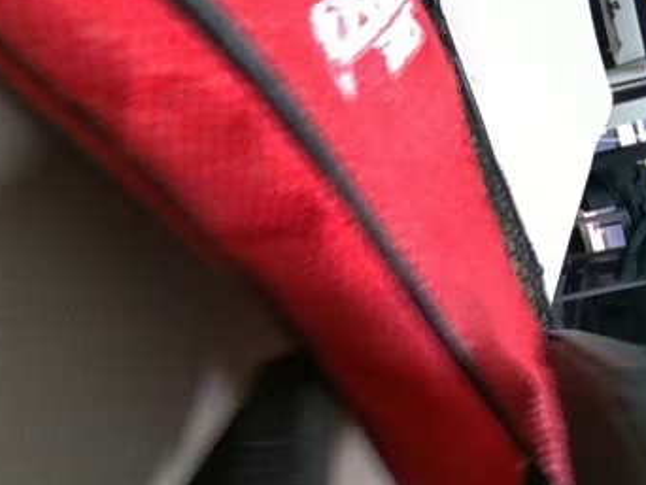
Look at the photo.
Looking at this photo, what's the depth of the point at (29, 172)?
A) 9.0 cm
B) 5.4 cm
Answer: A
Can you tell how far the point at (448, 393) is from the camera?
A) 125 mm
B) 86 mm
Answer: B
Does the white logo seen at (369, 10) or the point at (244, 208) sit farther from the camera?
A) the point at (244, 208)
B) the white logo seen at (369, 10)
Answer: B
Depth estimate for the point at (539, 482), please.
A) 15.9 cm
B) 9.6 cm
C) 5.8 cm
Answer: B
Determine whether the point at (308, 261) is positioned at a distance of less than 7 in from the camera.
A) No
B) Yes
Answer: B
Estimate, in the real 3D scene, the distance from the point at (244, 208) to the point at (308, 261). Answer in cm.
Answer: 0.9 cm
